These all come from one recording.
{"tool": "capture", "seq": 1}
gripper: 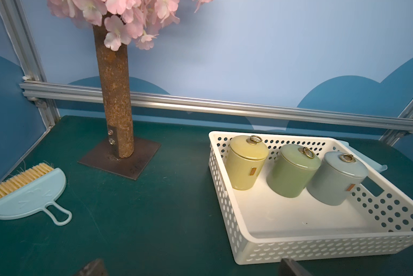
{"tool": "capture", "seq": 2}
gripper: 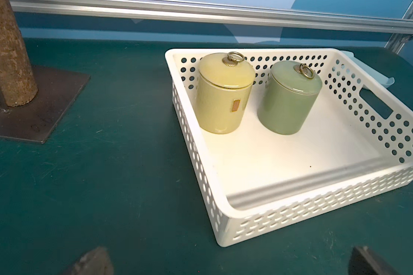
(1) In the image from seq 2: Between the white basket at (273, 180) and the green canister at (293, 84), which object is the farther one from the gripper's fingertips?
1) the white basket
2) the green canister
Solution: 2
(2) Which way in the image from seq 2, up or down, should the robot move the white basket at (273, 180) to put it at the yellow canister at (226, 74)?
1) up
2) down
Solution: 1
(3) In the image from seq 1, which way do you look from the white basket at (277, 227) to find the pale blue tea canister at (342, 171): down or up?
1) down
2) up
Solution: 2
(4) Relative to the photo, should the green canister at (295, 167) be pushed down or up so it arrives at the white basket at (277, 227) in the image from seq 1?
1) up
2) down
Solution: 2
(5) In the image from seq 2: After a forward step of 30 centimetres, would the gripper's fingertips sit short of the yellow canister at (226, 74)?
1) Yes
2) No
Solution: 2
